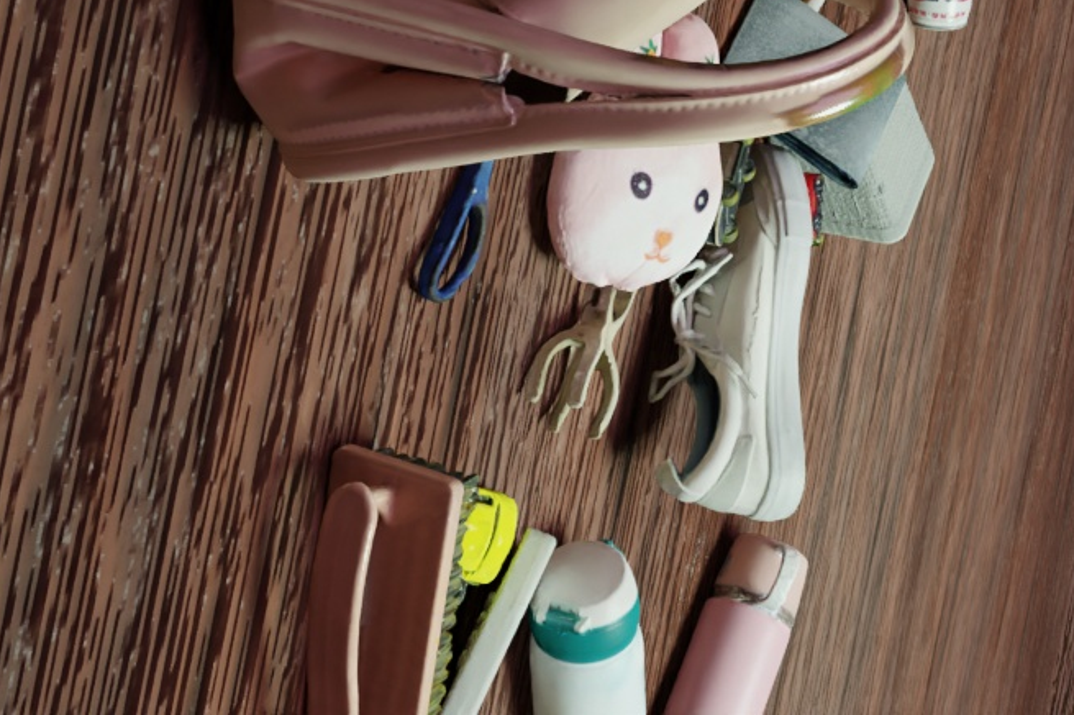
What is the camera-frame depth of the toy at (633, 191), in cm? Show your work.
Edge pixels: (717, 44), (549, 239)
Real span across the line of sight ~ 13.9 cm
Span in pixels = sqrt((717 - 549)**2 + (239 - 44)**2) = 257 px
Focal length ~ 1500 px
Depth = focal length * real span / span in pixels = 1500 * 13.9 / 257 = 81.1 cm
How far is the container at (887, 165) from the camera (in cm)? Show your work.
Edge pixels: (925, 125), (823, 235)
Real span across the line of sight ~ 10.6 cm
Span in pixels = sqrt((925 - 823)**2 + (235 - 125)**2) = 150 px
Depth = focal length * real span / span in pixels = 1500 * 10.6 / 150 = 106.0 cm
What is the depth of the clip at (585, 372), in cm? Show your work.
Edge pixels: (615, 288), (591, 437)
Real span across the line of sight ~ 8.4 cm
Span in pixels = sqrt((615 - 591)**2 + (437 - 288)**2) = 151 px
Depth = focal length * real span / span in pixels = 1500 * 8.4 / 151 = 83.4 cm
